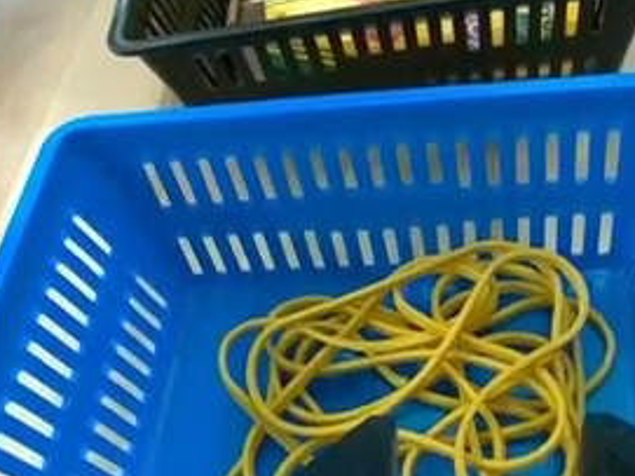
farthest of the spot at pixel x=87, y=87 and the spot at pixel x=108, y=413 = The spot at pixel x=87, y=87
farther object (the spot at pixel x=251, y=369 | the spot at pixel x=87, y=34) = The spot at pixel x=87, y=34
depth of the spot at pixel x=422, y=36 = 21.5 centimetres
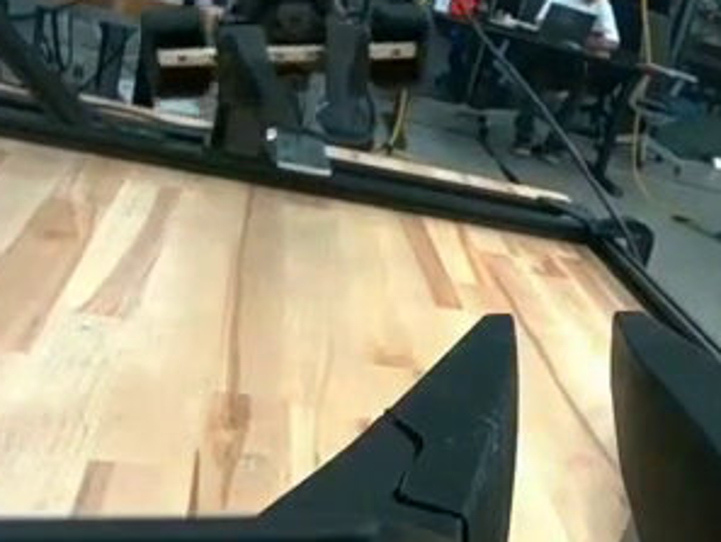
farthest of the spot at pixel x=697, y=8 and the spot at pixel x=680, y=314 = The spot at pixel x=697, y=8
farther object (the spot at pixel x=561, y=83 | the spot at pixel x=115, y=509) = The spot at pixel x=561, y=83
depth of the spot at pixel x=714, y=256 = 372.6 centimetres
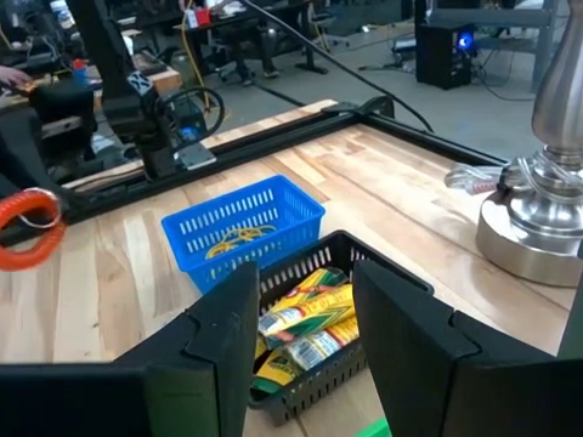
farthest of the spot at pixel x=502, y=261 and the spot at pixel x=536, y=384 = The spot at pixel x=502, y=261
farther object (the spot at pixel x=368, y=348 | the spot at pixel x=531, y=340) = The spot at pixel x=531, y=340
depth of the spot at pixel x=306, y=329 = 29.3 centimetres
